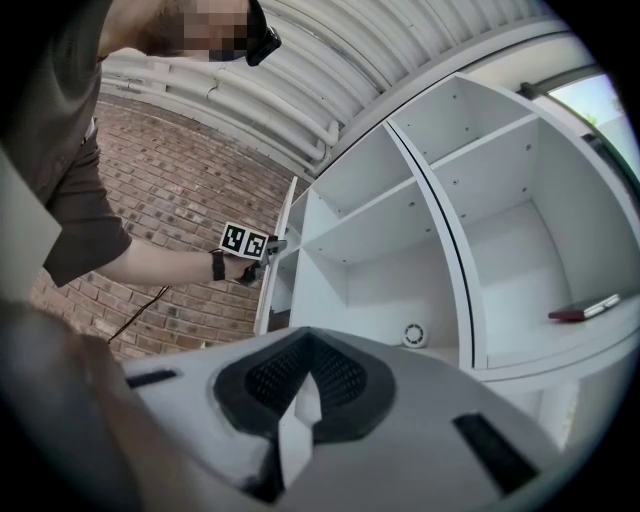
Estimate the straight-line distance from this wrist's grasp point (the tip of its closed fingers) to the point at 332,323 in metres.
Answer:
0.439

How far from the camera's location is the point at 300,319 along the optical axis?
0.432 m

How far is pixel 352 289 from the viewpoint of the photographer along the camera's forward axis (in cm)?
57.8

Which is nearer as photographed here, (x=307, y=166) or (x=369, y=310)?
(x=369, y=310)

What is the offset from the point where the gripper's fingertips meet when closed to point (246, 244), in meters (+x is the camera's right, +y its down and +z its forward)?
(-0.137, -0.076, 0.196)

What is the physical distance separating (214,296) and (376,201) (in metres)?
0.760

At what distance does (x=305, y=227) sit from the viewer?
0.558m

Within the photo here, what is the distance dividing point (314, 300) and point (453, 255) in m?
0.402

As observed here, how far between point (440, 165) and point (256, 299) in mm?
868

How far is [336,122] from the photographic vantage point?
1.086m

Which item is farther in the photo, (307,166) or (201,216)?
(307,166)

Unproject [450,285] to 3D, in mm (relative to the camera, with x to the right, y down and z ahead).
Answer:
(355, 78, 311)

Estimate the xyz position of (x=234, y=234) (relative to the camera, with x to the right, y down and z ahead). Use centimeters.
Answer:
(-17.1, -4.5, 30.0)

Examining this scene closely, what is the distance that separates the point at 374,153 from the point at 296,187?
852mm

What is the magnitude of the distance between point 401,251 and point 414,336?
0.876ft

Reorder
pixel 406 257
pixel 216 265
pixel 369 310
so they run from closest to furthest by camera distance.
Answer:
pixel 216 265, pixel 406 257, pixel 369 310

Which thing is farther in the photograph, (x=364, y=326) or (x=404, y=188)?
(x=364, y=326)

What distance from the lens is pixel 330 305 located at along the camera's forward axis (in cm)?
51.8

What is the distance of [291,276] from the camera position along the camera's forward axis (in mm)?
774

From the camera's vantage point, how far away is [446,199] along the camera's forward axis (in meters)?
0.179

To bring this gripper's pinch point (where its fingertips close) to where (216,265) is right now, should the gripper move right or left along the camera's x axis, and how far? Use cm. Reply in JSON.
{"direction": "left", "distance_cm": 21.4}

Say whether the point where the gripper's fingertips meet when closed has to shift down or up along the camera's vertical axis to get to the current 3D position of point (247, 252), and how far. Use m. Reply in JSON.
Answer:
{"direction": "up", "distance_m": 0.060}

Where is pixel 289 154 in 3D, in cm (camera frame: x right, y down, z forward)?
(-19.8, -80.8, 106.5)

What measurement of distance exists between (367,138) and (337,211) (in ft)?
1.167

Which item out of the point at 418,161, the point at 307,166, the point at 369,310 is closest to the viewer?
the point at 418,161

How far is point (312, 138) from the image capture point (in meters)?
1.163

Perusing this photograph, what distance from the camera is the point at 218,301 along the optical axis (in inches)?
25.00
